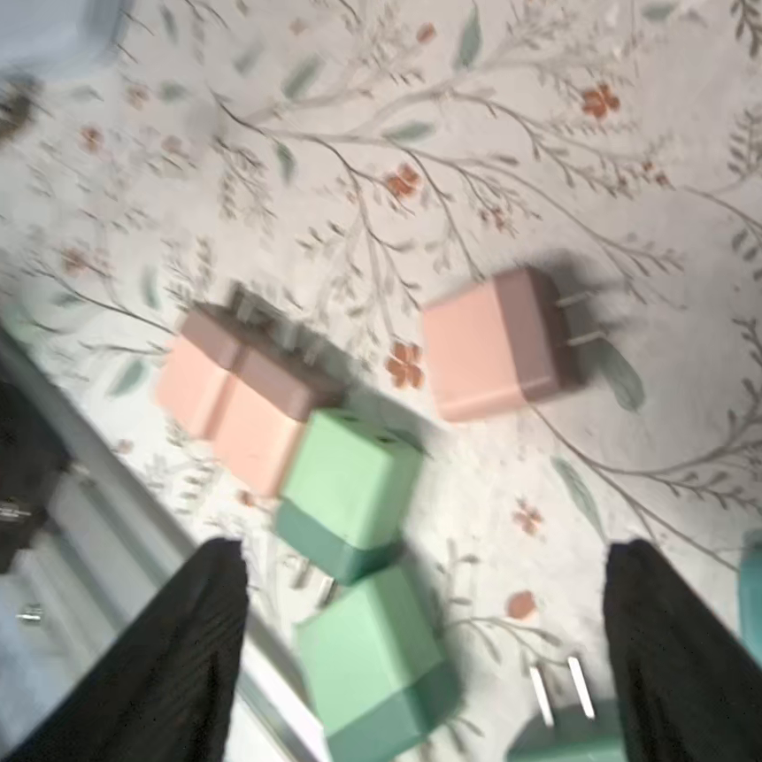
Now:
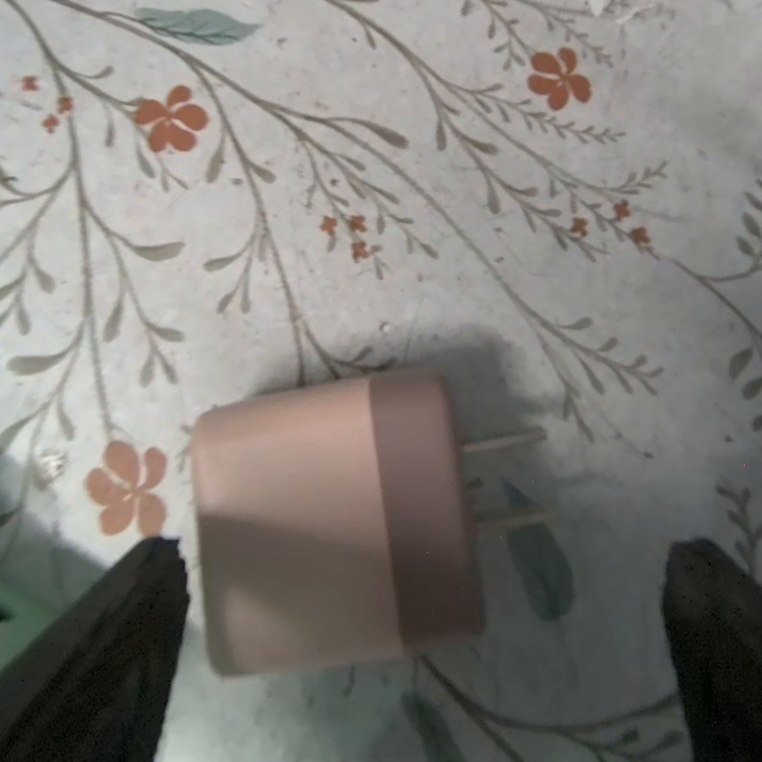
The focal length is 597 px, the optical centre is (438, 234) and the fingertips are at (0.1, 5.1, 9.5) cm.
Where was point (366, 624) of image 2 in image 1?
[504, 389]
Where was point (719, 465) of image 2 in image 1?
[732, 306]
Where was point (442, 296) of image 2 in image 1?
[547, 238]
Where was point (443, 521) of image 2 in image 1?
[535, 335]
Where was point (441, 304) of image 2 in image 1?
[546, 243]
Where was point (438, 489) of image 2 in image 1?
[531, 319]
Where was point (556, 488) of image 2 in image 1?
[626, 335]
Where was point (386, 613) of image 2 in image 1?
[513, 383]
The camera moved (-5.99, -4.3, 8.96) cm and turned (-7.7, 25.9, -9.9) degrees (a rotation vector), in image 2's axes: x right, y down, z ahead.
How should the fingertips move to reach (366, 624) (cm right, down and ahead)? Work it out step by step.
Same point in image 1: (504, 389)
Lens distortion: small
Corrected for the turn = (504, 389) rotated by (7.7, -25.9, 9.9) degrees = (206, 297)
Shift in y = 297 - 624 = -327 px
Pixels from centre = 297 - 234 = 63 px
Depth = (focal length * move down - pixels from centre * move ahead) / shift = (597 * (-4.3) - 63 * 8.96) / (-327) = (-2567.1 - 564.48) / (-327) = -3131.58 / (-327) = 9.6 cm
Right of the camera: about -1.2 cm
Down from the camera: about 5.8 cm
Offset = (right, down, depth) - fingertips = (-1.2, 5.8, 9.6) - (0.1, 5.1, 9.5) = (-1.3, 0.7, 0.1) cm
Would closing now pinch that exact spot? yes
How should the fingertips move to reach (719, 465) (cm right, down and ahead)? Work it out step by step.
Same point in image 1: (732, 306)
Lens distortion: small
Corrected for the turn = (732, 306) rotated by (7.7, -25.9, 9.9) degrees = (433, 243)
Shift in x = 433 - 719 = -286 px
Pixels from centre = 433 - 438 = -5 px
Depth = (focal length * move right - pixels from centre * move ahead) / shift = (597 * (-5.99) - (-5) * 8.96) / (-286) = (-3576.03 - (-44.8)) / (-286) = -3531.23 / (-286) = 12.3 cm
Right of the camera: about 5.9 cm
Down from the camera: about 4.5 cm
Offset = (right, down, depth) - fingertips = (5.9, 4.5, 12.3) - (0.1, 5.1, 9.5) = (5.8, -0.6, 2.8) cm
Would closing now pinch that exact spot? no
